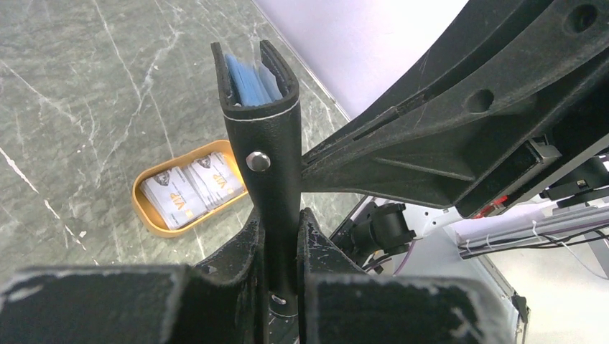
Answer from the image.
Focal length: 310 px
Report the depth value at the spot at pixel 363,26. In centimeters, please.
About 70.9 centimeters
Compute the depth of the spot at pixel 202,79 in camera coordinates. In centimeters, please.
About 60.6 centimeters
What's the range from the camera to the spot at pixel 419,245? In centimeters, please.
About 73.6 centimeters
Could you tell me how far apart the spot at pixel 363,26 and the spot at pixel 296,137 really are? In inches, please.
About 28.2 inches
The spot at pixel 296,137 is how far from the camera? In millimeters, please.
About 87 millimeters
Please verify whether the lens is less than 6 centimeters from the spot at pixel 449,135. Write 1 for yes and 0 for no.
0
